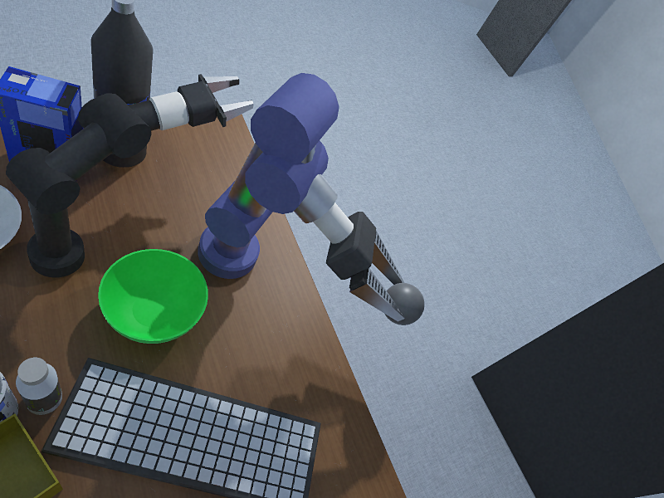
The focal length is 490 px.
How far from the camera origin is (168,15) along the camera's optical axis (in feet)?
7.504

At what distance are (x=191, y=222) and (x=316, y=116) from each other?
41.1 cm

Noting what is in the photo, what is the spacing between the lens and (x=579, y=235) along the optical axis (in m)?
2.465

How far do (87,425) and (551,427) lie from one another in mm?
1345

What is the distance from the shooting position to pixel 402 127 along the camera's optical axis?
8.013 ft

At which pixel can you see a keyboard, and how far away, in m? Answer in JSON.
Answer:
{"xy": [183, 436], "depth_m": 0.681}

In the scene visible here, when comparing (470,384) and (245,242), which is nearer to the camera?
(245,242)

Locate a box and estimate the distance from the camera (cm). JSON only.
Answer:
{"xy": [37, 111], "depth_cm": 72.3}

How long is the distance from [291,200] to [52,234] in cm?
35.1

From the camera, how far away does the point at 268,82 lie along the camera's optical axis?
2.273 m

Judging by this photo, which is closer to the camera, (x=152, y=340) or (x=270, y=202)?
(x=270, y=202)

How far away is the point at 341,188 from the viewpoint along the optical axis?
2060 millimetres

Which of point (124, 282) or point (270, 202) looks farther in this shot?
point (124, 282)

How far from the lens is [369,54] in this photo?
106.54 inches

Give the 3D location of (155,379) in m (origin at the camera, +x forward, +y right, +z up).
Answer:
(0.711, -0.257, -0.191)

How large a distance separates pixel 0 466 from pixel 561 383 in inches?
54.15

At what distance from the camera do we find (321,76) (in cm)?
244.0

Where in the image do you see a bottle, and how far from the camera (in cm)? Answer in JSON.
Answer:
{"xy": [38, 386], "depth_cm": 58.3}

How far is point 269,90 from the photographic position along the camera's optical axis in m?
2.243

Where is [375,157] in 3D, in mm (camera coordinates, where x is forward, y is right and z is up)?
(2247, 201, 423)

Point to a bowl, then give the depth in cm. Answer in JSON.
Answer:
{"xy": [153, 295], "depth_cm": 78.9}
